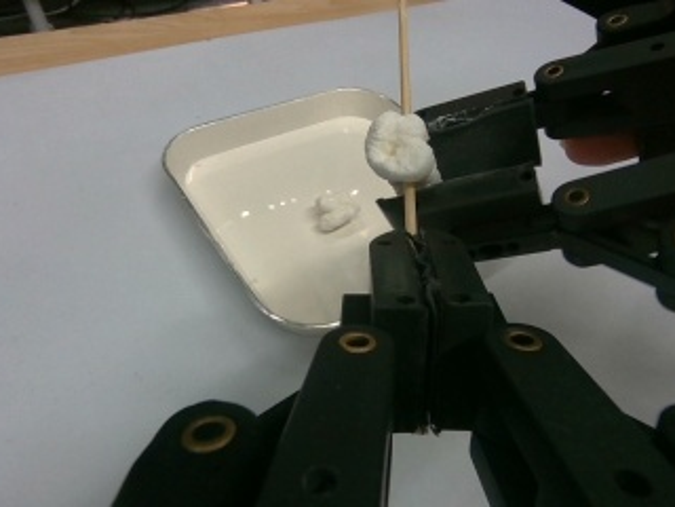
In camera coordinates, the white tabletop at (36,263) has a depth of 21.9 centimetres.
From the camera's viewpoint, the farther of the marshmallow at (397,148) and the tray at (199,148) is the tray.
The spot at (448,282) appears at a camera distance of 7.8 centimetres.
